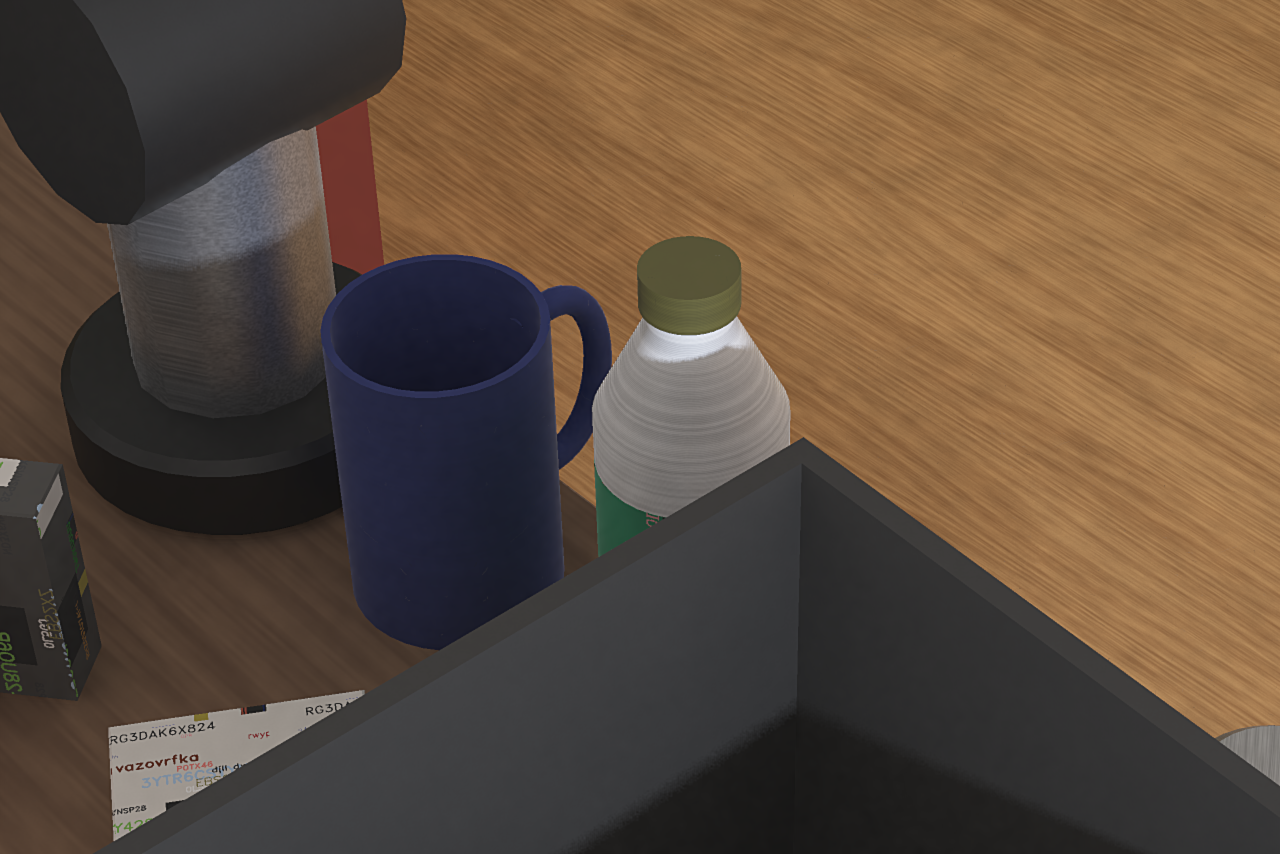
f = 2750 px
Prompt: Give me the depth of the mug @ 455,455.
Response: about 86.4cm

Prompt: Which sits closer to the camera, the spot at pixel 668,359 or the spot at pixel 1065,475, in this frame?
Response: the spot at pixel 668,359

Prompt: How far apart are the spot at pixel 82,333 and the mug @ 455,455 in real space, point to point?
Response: about 20.1cm

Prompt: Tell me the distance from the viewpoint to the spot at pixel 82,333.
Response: about 99.8cm

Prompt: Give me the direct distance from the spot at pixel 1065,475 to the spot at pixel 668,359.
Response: about 130.3cm

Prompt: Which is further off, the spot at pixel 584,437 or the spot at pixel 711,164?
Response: the spot at pixel 711,164

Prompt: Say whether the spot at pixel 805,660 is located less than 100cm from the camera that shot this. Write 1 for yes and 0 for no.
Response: 1

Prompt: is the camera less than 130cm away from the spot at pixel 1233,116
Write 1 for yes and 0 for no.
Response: 0

